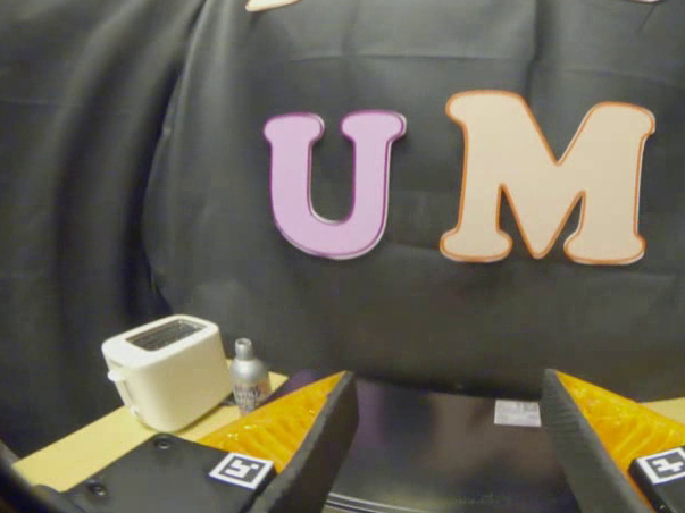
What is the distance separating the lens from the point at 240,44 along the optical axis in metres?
0.748

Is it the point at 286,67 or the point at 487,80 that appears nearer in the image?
the point at 487,80

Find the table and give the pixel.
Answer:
(94, 452)

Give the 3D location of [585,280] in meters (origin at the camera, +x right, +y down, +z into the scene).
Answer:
(0.414, 0.057, 0.544)

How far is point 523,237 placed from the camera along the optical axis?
0.577 metres

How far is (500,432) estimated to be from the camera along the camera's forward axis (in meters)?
0.309

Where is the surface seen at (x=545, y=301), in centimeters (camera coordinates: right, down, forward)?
(35.2, 9.8, 58.2)

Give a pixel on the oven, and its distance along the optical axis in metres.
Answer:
[449, 474], 0.260 metres

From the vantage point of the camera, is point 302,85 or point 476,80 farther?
point 302,85

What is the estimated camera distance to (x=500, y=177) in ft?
1.868

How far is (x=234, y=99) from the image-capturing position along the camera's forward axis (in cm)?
77.0

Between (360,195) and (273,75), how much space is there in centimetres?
37.7

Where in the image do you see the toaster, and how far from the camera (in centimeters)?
(168, 369), 52.7 centimeters

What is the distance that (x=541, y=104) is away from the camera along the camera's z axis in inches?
20.42

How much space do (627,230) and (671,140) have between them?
217 millimetres

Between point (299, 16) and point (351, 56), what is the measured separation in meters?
0.208

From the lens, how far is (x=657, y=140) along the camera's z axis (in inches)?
17.34

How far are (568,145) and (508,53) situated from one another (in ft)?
0.741

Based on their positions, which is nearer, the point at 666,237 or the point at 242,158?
the point at 666,237

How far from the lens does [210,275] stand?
2.891ft
